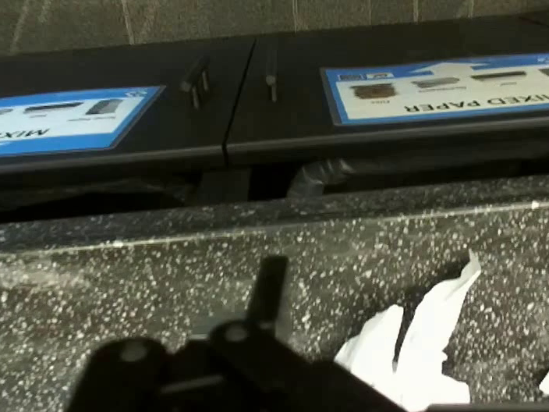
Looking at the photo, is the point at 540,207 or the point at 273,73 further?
the point at 273,73

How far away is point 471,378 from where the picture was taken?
1.113 ft

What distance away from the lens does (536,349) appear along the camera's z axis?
0.330 m

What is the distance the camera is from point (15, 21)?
1.090m

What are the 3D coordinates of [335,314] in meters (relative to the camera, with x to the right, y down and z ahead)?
(0.035, 0.061, 0.320)

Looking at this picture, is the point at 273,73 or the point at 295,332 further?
the point at 273,73

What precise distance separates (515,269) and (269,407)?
0.251 m

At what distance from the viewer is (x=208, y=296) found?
316 mm

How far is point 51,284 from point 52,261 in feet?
0.045

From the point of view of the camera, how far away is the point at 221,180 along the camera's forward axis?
0.464 m

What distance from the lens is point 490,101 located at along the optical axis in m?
0.506

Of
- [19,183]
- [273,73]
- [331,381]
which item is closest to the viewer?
[331,381]

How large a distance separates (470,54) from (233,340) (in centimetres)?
66.9

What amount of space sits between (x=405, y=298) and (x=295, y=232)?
0.074 m

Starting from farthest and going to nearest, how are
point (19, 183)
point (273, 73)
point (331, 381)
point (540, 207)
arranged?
point (273, 73), point (19, 183), point (540, 207), point (331, 381)

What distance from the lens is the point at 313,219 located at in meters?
0.300

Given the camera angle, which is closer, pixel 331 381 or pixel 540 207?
pixel 331 381

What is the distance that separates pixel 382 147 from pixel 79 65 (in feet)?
1.868

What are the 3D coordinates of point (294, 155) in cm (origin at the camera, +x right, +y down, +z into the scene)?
(1.7, -4.2, 47.2)

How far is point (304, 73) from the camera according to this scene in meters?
0.679

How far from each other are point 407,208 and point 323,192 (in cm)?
21.2

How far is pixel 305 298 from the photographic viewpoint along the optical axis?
1.036 feet

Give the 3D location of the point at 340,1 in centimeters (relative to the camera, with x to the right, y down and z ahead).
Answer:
(12.4, -38.2, 105.4)
